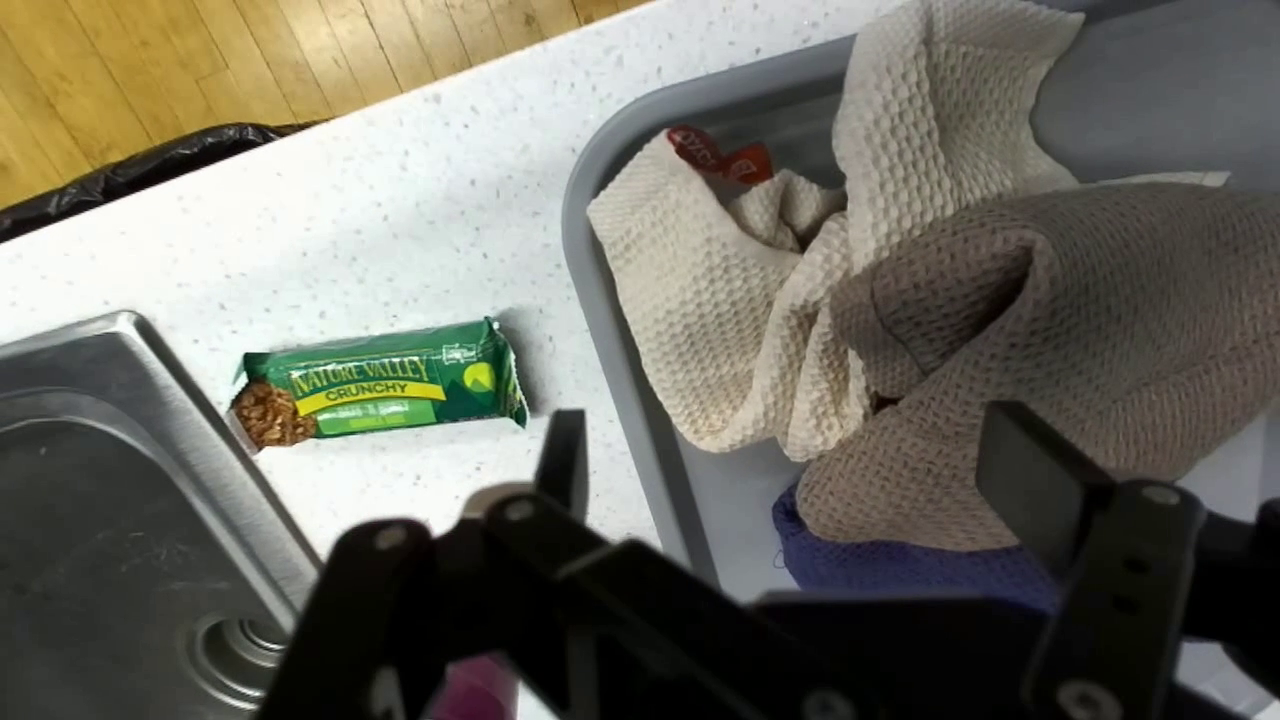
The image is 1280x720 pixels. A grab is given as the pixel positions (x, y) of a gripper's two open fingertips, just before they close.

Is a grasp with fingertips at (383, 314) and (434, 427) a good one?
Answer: Yes

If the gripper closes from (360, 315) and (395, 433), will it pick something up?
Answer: Yes

